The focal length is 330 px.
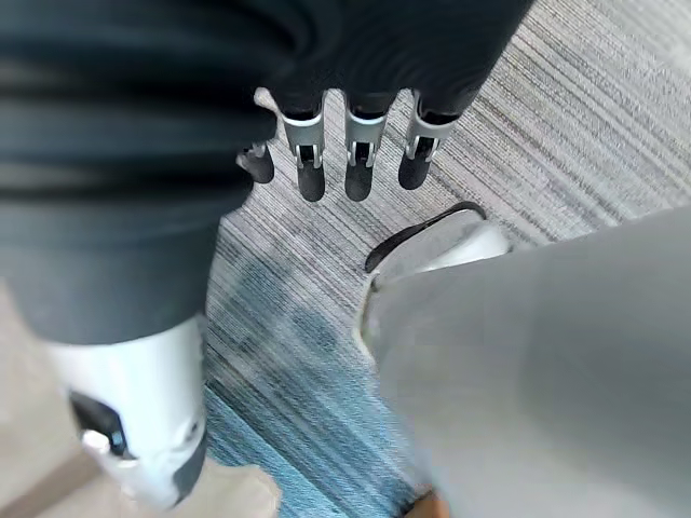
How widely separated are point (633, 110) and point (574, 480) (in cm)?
56.8

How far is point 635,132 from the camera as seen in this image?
444 millimetres

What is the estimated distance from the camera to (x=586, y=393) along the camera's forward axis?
91 mm

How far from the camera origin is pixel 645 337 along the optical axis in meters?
0.086

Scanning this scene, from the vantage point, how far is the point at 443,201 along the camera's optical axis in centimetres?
48.0

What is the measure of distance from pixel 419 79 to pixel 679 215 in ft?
0.295

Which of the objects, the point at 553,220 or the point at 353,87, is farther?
the point at 553,220

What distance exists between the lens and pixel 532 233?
46.8 cm

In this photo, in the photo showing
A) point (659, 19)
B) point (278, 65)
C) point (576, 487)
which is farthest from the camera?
point (659, 19)

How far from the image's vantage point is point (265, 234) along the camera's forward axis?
518 mm

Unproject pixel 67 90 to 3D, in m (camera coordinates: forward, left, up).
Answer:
(0.043, 0.036, 0.024)

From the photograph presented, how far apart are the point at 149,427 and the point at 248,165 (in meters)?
0.104

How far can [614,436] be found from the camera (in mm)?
82

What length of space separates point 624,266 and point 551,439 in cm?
5.6

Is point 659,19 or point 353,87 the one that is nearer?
point 353,87

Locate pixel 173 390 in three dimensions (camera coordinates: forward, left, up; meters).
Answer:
(0.075, 0.038, -0.027)

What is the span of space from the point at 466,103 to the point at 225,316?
50.1 cm

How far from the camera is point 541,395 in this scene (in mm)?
101

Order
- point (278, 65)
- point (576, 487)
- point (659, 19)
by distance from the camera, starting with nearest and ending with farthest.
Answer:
1. point (278, 65)
2. point (576, 487)
3. point (659, 19)

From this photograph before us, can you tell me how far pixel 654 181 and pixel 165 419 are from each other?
2.047 ft

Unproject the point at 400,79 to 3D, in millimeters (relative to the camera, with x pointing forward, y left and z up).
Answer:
(75, -15, 44)

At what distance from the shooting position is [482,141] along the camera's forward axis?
468 millimetres
